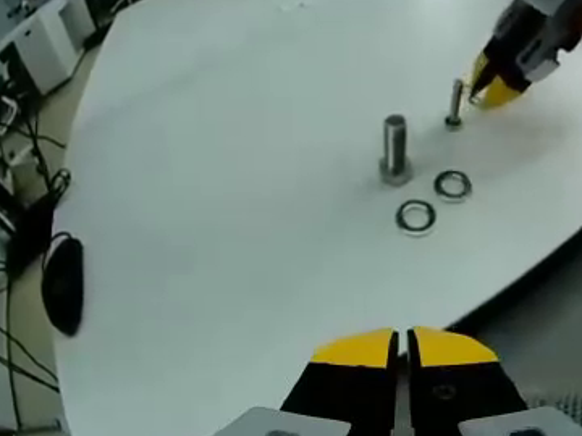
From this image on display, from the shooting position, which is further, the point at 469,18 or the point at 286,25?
the point at 286,25

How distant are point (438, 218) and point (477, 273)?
0.061m

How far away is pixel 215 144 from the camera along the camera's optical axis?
40.1 centimetres

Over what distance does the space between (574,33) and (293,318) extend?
1.116 feet

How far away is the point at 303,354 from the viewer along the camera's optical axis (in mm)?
254

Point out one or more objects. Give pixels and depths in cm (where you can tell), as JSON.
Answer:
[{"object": "black mouse", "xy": [63, 281]}, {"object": "larger upright bolt", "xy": [395, 147], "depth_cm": 27.6}]

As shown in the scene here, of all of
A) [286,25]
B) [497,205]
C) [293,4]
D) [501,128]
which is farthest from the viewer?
[293,4]

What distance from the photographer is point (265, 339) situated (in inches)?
10.53

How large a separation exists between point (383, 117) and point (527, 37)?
0.589 feet

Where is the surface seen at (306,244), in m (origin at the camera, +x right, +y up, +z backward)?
(0.013, -0.023, -0.302)

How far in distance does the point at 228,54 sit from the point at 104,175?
278mm

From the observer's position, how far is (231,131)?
40.6 centimetres

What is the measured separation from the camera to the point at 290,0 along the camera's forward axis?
59.9cm

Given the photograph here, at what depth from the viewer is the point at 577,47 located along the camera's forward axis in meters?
0.352

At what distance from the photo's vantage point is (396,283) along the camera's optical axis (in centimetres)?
26.1

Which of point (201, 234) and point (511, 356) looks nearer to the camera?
point (511, 356)

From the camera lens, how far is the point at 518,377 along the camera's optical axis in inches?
7.59

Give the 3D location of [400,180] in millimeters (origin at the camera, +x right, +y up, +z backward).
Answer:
(102, 35, -307)
